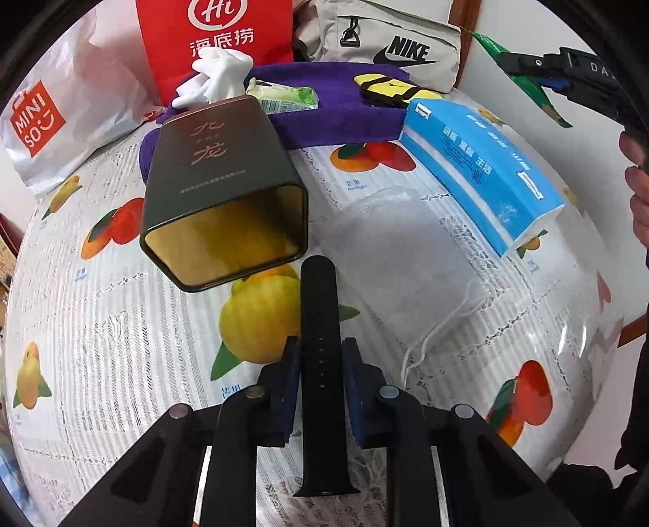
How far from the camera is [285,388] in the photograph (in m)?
0.08

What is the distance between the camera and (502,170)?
0.429 ft

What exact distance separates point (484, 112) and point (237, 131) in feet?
1.71

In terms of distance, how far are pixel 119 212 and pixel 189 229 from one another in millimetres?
149

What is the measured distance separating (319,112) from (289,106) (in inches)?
1.54

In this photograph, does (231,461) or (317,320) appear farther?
(317,320)

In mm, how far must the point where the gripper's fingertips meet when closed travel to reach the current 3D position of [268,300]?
38

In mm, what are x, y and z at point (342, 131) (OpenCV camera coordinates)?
(20, -138, 198)

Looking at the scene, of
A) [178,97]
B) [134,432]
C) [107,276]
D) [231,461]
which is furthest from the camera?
[178,97]

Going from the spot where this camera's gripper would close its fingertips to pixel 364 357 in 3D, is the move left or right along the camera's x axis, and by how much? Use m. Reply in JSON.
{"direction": "right", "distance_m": 0.023}

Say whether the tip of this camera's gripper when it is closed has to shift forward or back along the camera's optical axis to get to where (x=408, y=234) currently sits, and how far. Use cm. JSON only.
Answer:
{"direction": "forward", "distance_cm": 3.4}

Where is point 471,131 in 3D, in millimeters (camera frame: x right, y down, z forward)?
(125, -124, 150)

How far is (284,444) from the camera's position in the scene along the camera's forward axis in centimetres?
6.5

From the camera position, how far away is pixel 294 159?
19.5 cm

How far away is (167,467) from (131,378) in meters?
0.10

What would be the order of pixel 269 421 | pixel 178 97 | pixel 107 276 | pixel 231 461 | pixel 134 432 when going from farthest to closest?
pixel 178 97, pixel 107 276, pixel 134 432, pixel 269 421, pixel 231 461

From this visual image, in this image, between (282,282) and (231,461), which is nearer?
(231,461)

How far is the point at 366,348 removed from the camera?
127 mm

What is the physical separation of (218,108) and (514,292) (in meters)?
0.25

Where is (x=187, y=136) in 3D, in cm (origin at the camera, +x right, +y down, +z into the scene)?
(-7.8, -8.5, 11.3)

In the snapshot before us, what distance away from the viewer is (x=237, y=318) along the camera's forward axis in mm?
132

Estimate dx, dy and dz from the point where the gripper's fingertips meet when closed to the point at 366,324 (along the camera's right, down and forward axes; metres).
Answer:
(0.026, -0.011, 0.003)

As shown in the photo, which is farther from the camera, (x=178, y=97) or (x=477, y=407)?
(x=178, y=97)

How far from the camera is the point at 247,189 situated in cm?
9.3

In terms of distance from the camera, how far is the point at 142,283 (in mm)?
137

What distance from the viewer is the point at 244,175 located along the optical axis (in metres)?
0.10

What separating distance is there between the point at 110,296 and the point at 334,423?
0.547 feet
